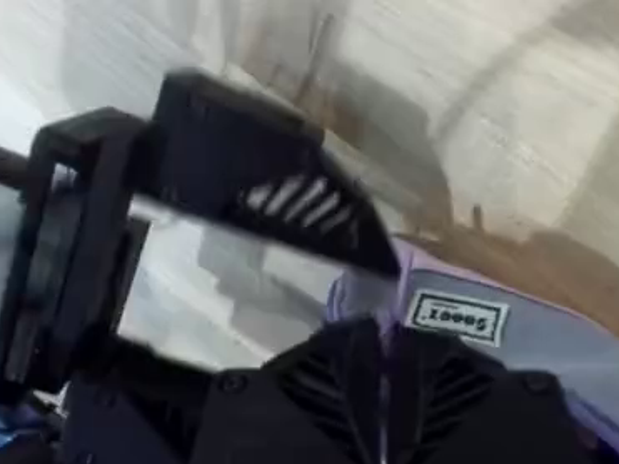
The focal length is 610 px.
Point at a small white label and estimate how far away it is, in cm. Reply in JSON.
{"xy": [464, 316], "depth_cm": 23.5}
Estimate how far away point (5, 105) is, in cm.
36.4
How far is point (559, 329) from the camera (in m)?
0.235
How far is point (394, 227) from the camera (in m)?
0.302
